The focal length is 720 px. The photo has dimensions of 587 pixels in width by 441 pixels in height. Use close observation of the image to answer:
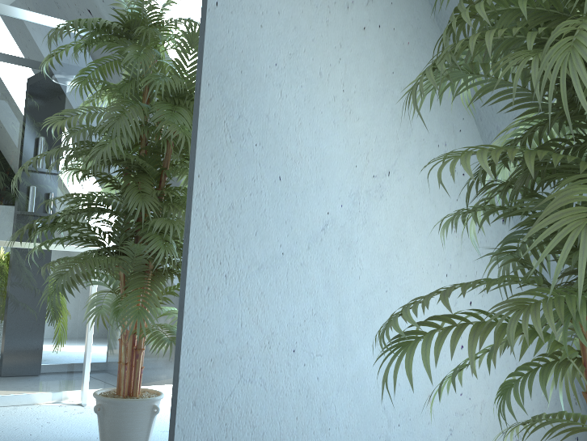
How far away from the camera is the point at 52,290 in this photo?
1750 mm

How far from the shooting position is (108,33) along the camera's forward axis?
1844 millimetres

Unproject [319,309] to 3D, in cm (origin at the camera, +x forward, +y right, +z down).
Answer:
(223, 8, 28)

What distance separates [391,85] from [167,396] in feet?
4.11

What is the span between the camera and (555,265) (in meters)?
2.82

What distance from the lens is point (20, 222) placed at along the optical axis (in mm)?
1708

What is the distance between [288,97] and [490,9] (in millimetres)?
949

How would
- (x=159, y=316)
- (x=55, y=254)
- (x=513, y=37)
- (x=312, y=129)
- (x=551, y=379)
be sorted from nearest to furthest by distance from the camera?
(x=513, y=37), (x=55, y=254), (x=159, y=316), (x=312, y=129), (x=551, y=379)

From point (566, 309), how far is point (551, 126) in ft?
1.14

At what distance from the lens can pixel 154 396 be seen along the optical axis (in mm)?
1909

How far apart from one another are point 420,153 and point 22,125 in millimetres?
1353

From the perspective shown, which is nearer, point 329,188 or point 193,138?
point 193,138

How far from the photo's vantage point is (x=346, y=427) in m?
2.29

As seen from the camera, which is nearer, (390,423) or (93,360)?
(93,360)

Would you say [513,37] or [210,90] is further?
[210,90]

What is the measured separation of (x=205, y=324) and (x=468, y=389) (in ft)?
3.84

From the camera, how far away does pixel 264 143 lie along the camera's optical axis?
2113mm

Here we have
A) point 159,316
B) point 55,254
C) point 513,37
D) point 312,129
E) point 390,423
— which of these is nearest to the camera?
point 513,37

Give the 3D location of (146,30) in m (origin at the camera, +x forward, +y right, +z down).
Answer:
(1.91, -0.39, -0.50)

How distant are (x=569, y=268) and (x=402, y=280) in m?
0.96

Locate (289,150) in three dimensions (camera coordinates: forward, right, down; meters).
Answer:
(2.17, -0.01, -0.21)

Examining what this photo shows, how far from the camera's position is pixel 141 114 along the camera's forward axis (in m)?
1.90

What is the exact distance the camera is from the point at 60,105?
177 centimetres
